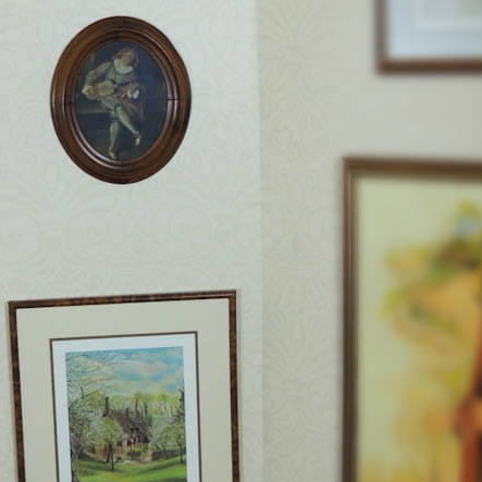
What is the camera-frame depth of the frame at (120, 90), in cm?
204.9
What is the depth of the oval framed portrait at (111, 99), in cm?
204.9
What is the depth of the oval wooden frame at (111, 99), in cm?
204.9
